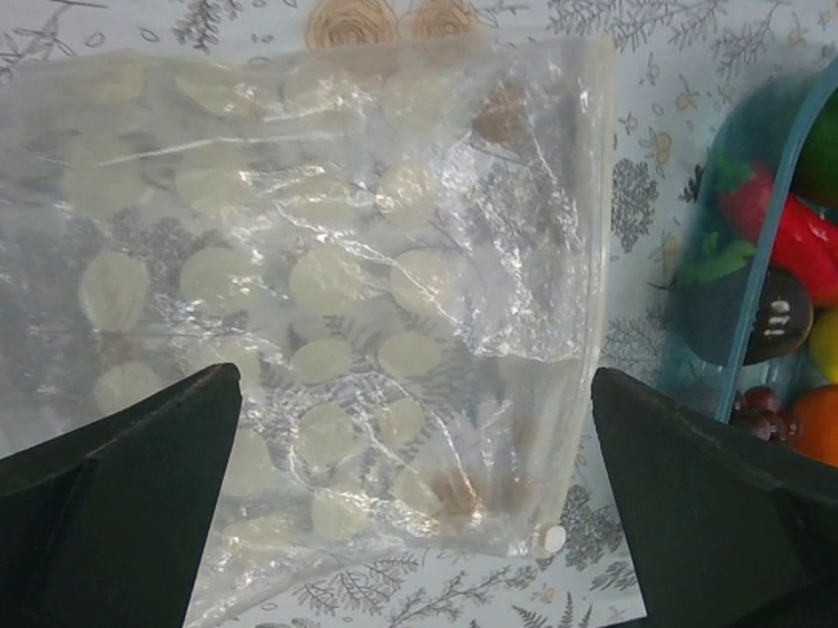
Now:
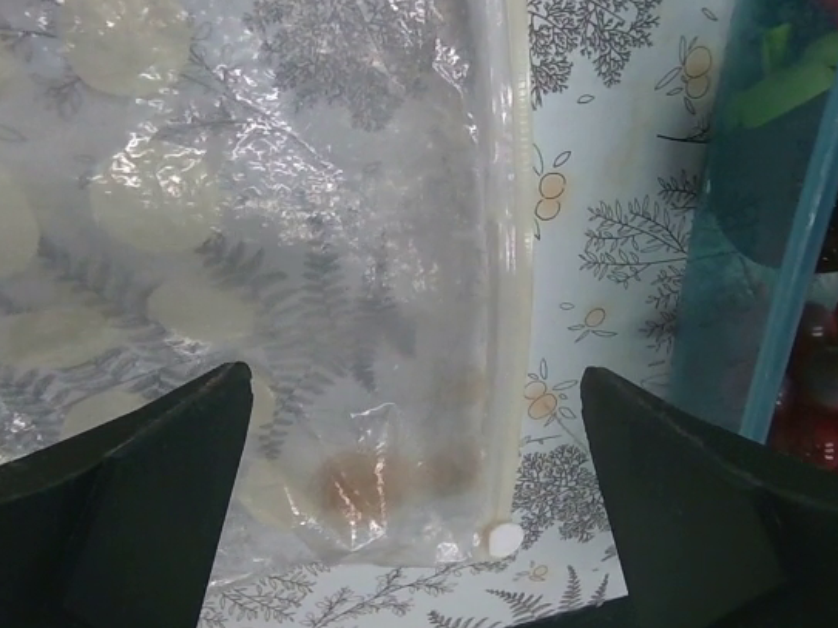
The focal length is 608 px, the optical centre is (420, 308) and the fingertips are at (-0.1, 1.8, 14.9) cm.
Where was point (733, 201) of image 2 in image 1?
[688, 325]
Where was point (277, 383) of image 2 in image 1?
[422, 412]
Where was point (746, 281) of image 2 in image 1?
[692, 377]
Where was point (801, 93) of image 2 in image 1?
[727, 268]
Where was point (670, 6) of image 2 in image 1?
[658, 215]
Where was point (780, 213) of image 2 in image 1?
[714, 333]
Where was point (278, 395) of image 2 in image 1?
[421, 422]
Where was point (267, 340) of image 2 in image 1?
[425, 381]
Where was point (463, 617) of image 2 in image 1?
out of view
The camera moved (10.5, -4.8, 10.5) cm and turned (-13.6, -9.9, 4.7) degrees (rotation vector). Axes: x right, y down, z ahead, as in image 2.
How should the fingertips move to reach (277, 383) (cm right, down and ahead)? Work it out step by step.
Match in image 1: (422, 412)
Lens distortion: small
Without the rotation = (422, 412) rotated by (13.6, 9.9, -4.7) degrees = (531, 262)
Shift in x = 531 - 277 = 254 px
Pixels from centre = 531 - 420 = 111 px
Depth = (focal length × move right - pixels from centre × move ahead) / shift = (608 × 10.5 - 111 × 10.5) / 254 = (6384 - 1165.5) / 254 = 5218.5 / 254 = 20.5 cm
Right of the camera = (x - centre x) × depth / focal length = (277 - 420) × 20.5 / 608 = -4.8 cm
Down from the camera = (y - centre y) × depth / focal length = (383 - 308) × 20.5 / 608 = 2.5 cm
Offset = (right, down, depth) - fingertips = (-4.8, 2.5, 20.5) - (-0.1, 1.8, 14.9) = (-4.7, 0.7, 5.6) cm
If I closed now, would that point be between the fingertips? no
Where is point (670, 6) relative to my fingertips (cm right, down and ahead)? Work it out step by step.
Match in image 1: (658, 215)
Lens distortion: small
Without the rotation = (658, 215) rotated by (13.6, 9.9, -4.7) degrees = (798, 14)
Shift in x = 798 - 670 = 128 px
Pixels from centre = 798 - 420 = 378 px
Depth = (focal length × move right - pixels from centre × move ahead) / shift = (608 × 10.5 - 378 × 10.5) / 128 = (6384 - 3969) / 128 = 2415 / 128 = 18.9 cm
Right of the camera ≈ 7.9 cm
Down from the camera ≈ -9.4 cm
Offset = (right, down, depth) - fingertips = (7.9, -9.4, 18.9) - (-0.1, 1.8, 14.9) = (8.0, -11.2, 4.0) cm
If I closed now, would that point be between the fingertips? no
